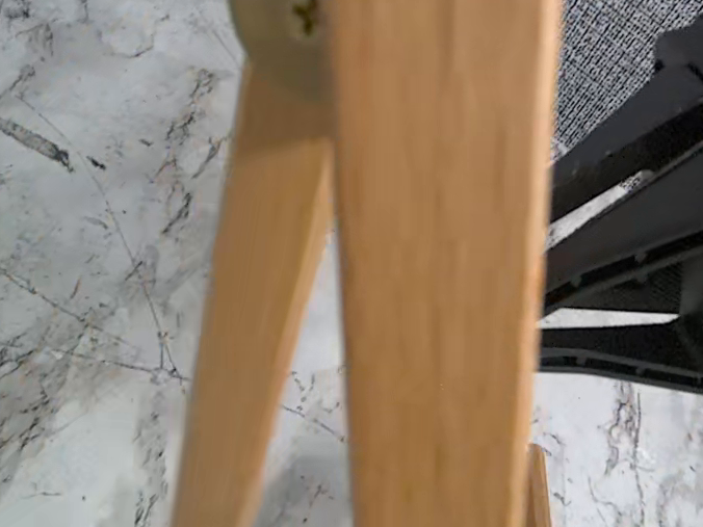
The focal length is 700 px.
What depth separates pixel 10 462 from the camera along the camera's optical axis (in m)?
0.260

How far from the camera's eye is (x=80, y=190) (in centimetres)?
33.4

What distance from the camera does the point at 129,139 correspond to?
1.187 ft

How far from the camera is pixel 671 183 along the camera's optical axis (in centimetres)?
13.4

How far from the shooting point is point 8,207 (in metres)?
0.316

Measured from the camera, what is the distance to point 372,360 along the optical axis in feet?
0.166

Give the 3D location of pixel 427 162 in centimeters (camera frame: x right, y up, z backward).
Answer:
(0.5, 0.6, -4.5)

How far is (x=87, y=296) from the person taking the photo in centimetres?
30.7

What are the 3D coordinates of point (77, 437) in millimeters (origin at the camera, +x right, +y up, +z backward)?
(-101, -62, -273)

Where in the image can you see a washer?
[294,15]

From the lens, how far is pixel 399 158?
0.147 ft
